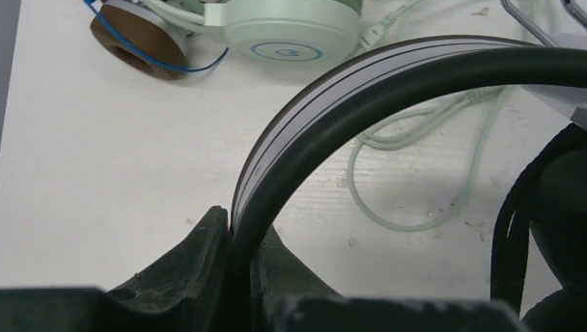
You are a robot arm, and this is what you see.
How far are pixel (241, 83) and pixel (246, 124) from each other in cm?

3.8

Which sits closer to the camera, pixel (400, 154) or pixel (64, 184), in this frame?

pixel (400, 154)

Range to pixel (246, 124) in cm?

35.5

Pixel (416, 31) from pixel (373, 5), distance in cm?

4.1

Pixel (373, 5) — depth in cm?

34.4

